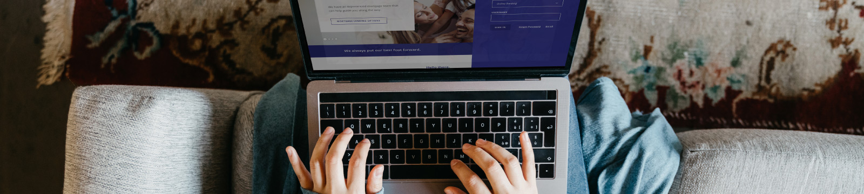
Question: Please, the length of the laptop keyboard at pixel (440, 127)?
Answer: 27.1 cm

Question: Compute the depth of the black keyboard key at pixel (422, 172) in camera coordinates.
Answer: 52.4 cm

